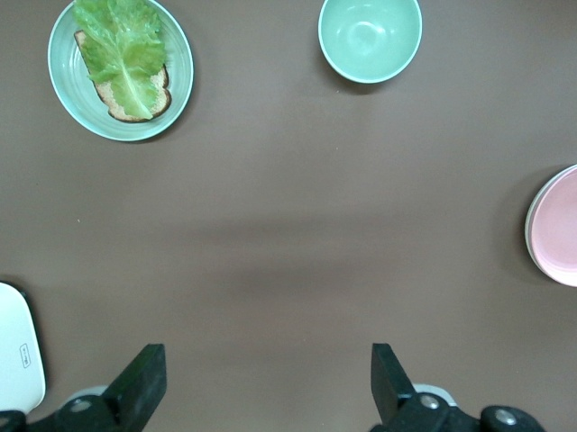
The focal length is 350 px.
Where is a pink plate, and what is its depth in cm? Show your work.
Position in the image: (552, 218)
Edges: (550, 180), (550, 276)
Size in pixels = 276 − 180 = 96 px
Physical size ≈ 15.0 cm
Distance = focal length × physical size / size in pixels = 350 × 15.0 / 96 = 54.7 cm
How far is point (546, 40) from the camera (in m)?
0.504
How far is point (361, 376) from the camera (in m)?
0.600
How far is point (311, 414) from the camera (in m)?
0.614
